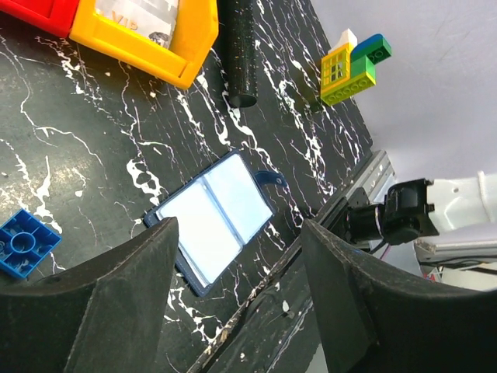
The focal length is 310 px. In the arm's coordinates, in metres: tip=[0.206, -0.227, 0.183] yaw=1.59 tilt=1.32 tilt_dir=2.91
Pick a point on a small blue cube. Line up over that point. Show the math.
Small blue cube: pixel (26, 241)
Going straight down, the gripper lands at: (108, 256)
Offset right in the picture ≈ -0.067 m
Offset up in the picture ≈ 0.001 m
Picture right, in the arm's axes = (cos(yaw), sin(yaw)) = (cos(1.59), sin(1.59)) = (-0.019, 1.000)
Picture up, in the arm's axes = (-sin(yaw), cos(yaw)) = (-1.000, -0.019)
Move = offset right × picture right + offset up × picture up = -0.067 × (-0.019, 1.000) + 0.001 × (-1.000, -0.019) = (0.000, -0.067) m
Target = tip + move = (0.206, -0.227) + (0.000, -0.067) = (0.206, -0.294) m
Length of the move = √(0.000² + (-0.067)²) = 0.067 m
Lined up to begin with (within 0.02 m)? 0.067 ≥ 0.02, so no
